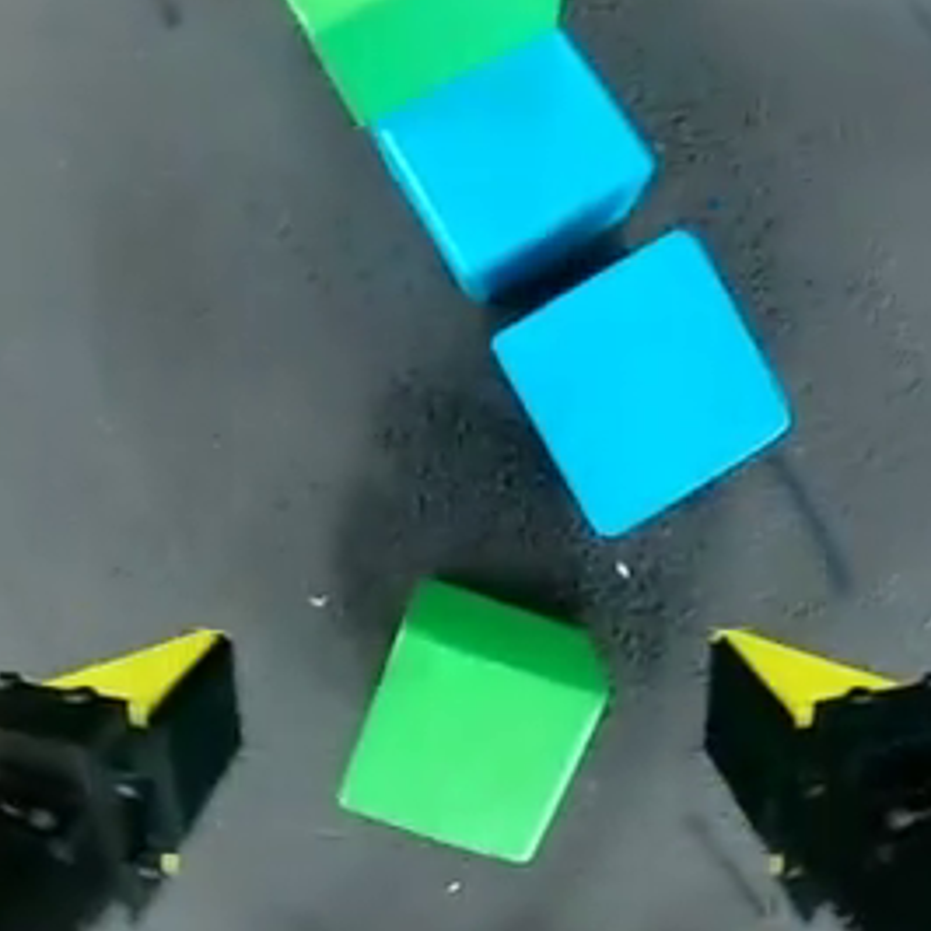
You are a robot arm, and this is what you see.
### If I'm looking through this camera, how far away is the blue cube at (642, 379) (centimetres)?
Approximately 9.1 centimetres.

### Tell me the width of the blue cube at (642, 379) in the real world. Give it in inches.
Approximately 1.1 inches.

